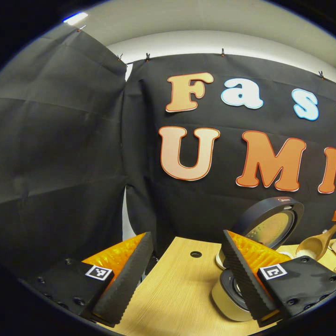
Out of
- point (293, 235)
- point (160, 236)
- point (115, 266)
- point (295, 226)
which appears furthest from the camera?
point (160, 236)

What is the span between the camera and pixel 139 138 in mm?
921

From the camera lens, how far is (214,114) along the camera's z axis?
0.701m

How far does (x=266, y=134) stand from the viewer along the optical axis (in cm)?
59.8

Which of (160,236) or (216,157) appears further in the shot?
(160,236)

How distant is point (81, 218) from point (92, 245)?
210mm

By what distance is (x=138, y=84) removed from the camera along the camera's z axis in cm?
88.0

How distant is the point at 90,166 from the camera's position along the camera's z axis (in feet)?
2.267

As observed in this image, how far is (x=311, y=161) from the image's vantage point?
1.676 feet

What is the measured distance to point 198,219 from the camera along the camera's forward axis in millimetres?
796

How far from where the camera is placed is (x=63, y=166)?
532 mm

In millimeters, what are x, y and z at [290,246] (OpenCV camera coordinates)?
(679, 516, 513)

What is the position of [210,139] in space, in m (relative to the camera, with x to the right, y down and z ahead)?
(0.210, -0.164, 0.707)

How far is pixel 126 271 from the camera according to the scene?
74 mm

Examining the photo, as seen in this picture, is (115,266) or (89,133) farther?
(89,133)

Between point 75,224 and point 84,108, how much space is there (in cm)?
64.2

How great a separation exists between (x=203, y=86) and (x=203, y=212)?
818 millimetres

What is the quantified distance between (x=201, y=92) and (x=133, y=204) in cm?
90.7

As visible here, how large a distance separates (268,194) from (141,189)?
30.08 inches

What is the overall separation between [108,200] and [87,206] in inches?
6.23

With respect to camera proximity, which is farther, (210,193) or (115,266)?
(210,193)

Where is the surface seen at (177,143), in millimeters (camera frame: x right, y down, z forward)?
(47, -146, 787)

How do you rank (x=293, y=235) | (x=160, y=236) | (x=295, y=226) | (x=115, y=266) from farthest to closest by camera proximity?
(x=160, y=236) → (x=293, y=235) → (x=295, y=226) → (x=115, y=266)
